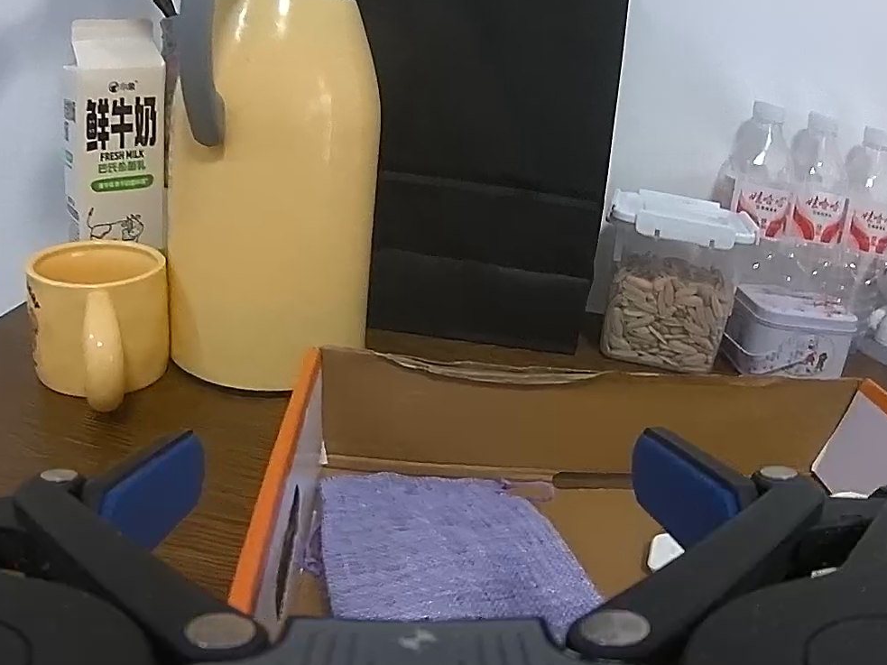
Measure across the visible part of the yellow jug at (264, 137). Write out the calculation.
Physical span ≈ 13.2 cm
Endpoints: (170, 139), (378, 136)
Span in the image = √((378 - 170)² + (139 - 136)²) = 208 px
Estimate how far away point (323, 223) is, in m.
0.413
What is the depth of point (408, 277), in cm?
54.4
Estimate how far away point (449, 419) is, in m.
0.345
